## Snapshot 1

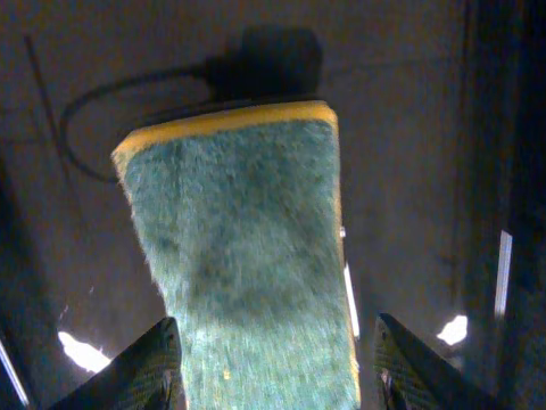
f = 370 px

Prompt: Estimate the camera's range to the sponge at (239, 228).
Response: 9.1 cm.

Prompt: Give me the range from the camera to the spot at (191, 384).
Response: 10.7 cm.

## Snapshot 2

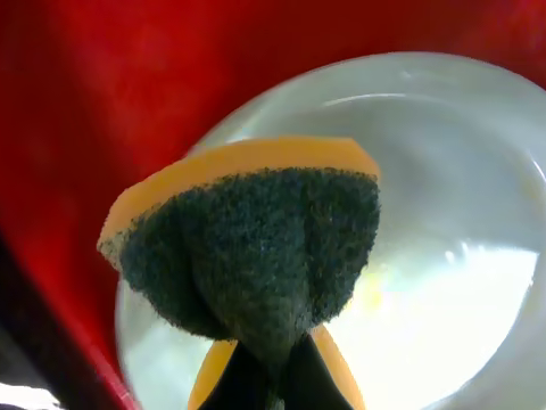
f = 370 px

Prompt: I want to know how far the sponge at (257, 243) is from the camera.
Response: 7.2 cm.

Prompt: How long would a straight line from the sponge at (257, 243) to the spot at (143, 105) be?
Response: 7.6 cm.

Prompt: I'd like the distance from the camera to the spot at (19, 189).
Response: 12.5 cm.

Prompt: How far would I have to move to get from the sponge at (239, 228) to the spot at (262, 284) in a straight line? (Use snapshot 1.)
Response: 1.7 cm.

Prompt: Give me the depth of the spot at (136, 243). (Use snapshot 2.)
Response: 7.5 cm.

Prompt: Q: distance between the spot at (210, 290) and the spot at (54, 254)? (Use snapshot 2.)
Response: 8.9 cm.

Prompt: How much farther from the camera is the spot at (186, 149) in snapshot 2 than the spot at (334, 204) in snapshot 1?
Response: 3.6 cm.

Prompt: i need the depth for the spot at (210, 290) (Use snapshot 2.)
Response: 7.4 cm.

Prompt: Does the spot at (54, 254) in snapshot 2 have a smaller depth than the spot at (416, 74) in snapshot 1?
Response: No.

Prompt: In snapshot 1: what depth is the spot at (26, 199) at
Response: 11.9 cm.

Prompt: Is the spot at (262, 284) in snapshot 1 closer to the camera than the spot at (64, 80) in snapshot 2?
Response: Yes.

